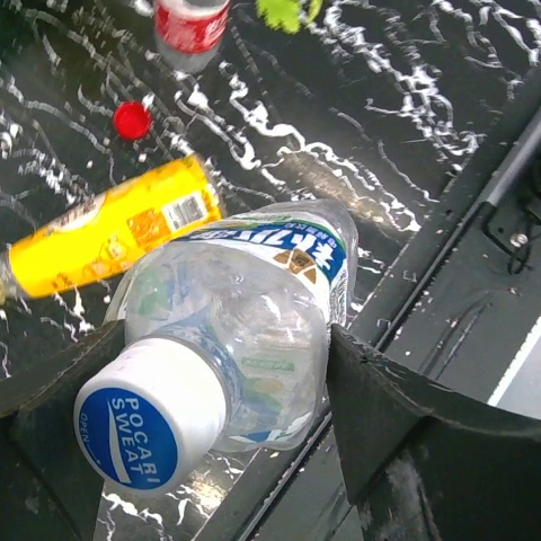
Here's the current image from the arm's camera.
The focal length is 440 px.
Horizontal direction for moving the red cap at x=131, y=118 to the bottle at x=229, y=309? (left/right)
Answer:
right
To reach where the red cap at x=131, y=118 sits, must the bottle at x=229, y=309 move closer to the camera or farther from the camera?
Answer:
farther
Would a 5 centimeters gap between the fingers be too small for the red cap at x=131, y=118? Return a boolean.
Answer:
false
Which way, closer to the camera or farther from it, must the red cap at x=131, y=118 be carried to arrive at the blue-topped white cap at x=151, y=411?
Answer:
closer
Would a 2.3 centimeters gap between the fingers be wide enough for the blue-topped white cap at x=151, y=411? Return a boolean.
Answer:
false
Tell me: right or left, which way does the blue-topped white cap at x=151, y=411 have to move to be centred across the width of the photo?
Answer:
right
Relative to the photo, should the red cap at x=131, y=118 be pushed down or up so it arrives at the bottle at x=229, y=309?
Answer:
down
